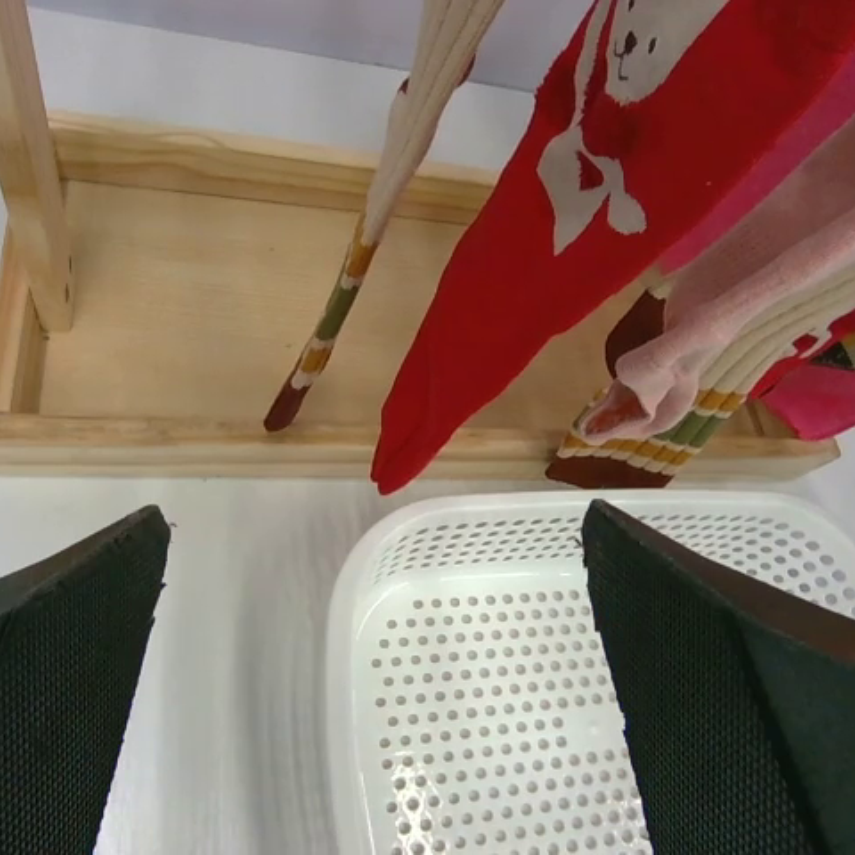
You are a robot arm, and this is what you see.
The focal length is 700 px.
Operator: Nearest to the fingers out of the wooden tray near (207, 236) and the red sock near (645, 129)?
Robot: the red sock
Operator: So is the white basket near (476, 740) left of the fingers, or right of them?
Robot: right
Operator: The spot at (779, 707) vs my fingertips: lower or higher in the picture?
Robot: lower
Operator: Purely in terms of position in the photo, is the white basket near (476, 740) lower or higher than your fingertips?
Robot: lower
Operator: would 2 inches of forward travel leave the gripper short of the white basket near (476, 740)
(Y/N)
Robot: N
